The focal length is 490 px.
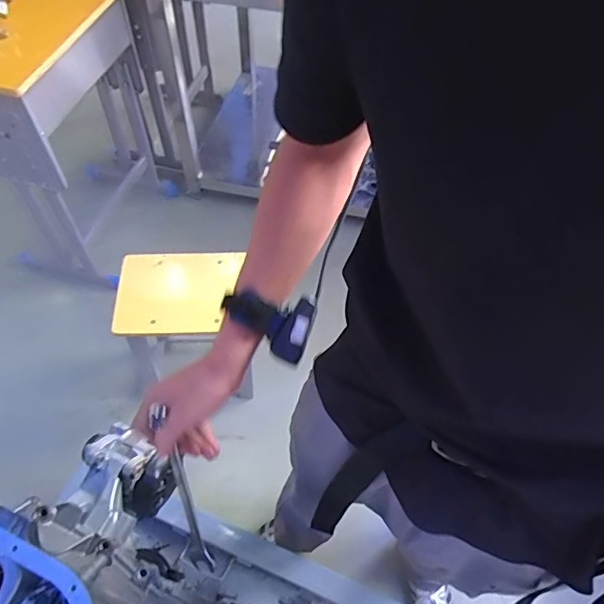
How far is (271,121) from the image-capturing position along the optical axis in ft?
7.268

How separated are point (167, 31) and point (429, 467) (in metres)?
1.543

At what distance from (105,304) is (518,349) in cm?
147.7

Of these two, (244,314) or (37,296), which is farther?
(37,296)

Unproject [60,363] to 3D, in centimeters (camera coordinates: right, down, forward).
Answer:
(-75.7, 19.4, 148.7)

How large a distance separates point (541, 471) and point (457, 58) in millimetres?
255

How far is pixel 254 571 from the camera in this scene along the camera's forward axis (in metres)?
1.033

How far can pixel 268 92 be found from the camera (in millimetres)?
2300

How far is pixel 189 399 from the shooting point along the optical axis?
46.2cm

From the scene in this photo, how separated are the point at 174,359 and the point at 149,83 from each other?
0.952 metres

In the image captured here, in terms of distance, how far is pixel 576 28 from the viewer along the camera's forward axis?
0.976 ft

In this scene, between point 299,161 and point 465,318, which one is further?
point 299,161

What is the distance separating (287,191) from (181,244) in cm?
138.9

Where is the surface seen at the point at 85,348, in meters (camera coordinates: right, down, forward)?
(-0.679, 0.148, 1.500)

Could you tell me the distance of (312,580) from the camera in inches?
40.55

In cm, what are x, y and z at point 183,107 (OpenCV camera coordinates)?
(-46.4, -74.8, 195.2)

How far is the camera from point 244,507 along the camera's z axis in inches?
47.82

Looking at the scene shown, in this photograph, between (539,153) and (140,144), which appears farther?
(140,144)

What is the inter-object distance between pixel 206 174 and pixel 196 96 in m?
0.415

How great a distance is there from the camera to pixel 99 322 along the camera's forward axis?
1.526 meters

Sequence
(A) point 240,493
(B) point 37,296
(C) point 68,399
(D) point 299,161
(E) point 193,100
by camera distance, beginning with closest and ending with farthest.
(D) point 299,161
(A) point 240,493
(C) point 68,399
(B) point 37,296
(E) point 193,100

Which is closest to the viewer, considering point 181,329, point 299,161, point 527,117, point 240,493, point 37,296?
point 527,117

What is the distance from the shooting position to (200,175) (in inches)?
72.50
